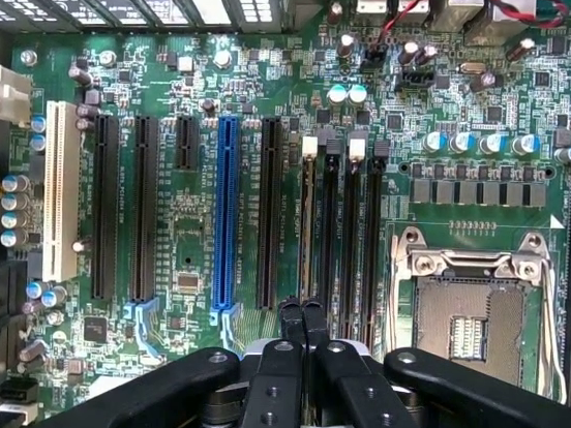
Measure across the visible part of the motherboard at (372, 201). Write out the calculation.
True size ≈ 27.0 cm
Edges: (10, 213), (570, 195)
Size in pixels = √((570 − 10)² + (213 − 195)²) = 560 px
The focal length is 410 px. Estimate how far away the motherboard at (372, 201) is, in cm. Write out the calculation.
Distance = focal length × true size ÷ size in pixels = 410 × 27.0 ÷ 560 = 19.8 cm
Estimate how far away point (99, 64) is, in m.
0.205
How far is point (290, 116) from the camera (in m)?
0.198
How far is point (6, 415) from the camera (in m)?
0.201
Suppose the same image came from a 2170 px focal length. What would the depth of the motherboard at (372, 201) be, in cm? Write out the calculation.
Distance = focal length × true size ÷ size in pixels = 2170 × 27.0 ÷ 560 = 104.6 cm
